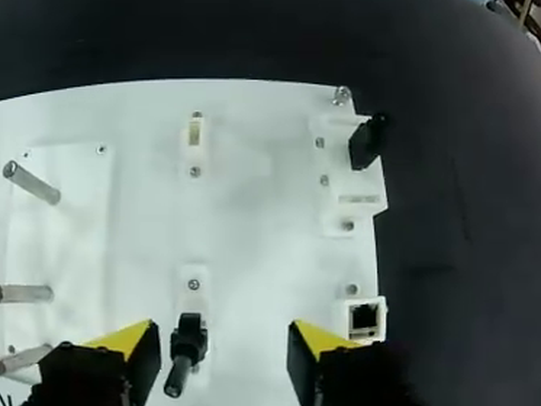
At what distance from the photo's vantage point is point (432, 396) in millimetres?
141

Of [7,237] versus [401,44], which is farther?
[401,44]

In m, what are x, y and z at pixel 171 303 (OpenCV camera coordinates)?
(-0.045, 0.047, 0.132)

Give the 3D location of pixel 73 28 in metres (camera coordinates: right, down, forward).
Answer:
(-0.147, -0.140, 0.173)

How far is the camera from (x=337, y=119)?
150 millimetres

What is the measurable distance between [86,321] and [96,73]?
15.2cm

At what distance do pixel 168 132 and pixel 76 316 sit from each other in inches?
4.21

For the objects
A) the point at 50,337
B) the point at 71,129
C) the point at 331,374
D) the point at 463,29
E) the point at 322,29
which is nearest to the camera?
the point at 331,374

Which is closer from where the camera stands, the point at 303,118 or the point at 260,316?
the point at 260,316

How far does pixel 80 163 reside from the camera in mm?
138

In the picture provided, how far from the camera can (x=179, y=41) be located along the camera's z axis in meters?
0.179

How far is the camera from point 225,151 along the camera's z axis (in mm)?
157

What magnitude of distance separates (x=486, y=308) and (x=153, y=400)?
210mm

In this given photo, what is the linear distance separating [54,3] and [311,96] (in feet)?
0.795

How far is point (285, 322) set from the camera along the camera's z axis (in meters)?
0.138

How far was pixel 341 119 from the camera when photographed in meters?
0.149

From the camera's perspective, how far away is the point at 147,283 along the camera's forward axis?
0.133m

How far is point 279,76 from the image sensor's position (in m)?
0.181

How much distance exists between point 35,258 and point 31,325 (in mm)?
36

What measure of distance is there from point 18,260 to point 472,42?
1.390 ft

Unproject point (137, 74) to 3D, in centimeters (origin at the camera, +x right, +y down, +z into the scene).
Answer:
(-8.1, -8.2, 16.8)

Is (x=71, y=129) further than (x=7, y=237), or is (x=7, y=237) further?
(x=71, y=129)

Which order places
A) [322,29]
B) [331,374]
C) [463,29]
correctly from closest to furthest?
[331,374] → [322,29] → [463,29]
